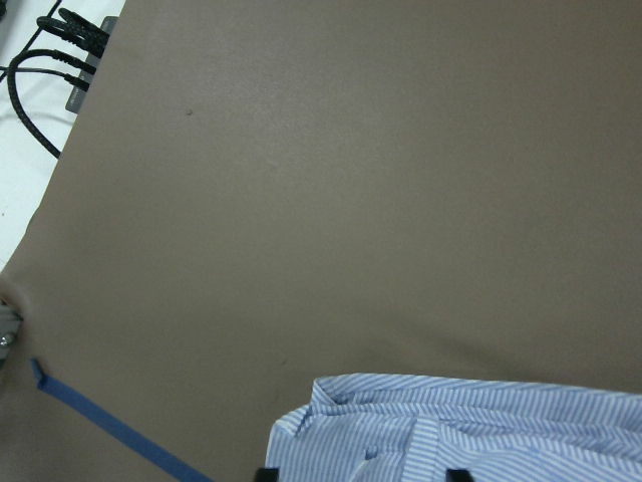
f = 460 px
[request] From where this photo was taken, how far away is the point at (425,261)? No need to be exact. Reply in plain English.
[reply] It's 234 millimetres away.
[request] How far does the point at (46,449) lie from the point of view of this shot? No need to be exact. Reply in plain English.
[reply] I'd estimate 280 millimetres.
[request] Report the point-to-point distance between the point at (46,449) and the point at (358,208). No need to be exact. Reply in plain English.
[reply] It's about 238 millimetres.
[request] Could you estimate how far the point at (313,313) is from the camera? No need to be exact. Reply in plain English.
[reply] I'd say 246 millimetres.
